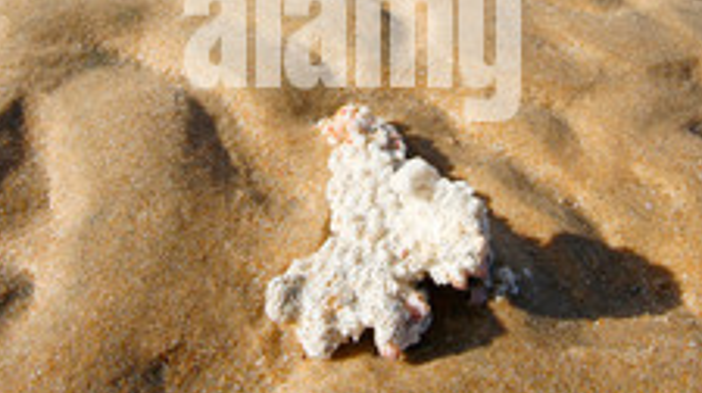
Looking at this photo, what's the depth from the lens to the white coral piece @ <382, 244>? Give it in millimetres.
Maybe 317 mm.
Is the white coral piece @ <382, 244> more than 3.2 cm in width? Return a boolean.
true
